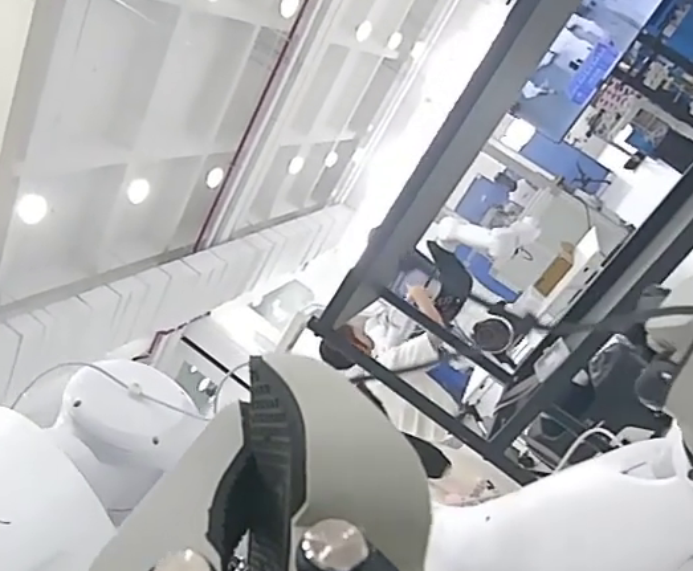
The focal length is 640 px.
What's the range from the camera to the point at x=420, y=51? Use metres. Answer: 5.52 metres
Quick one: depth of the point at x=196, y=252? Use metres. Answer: 5.35 metres
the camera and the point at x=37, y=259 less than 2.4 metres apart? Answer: no
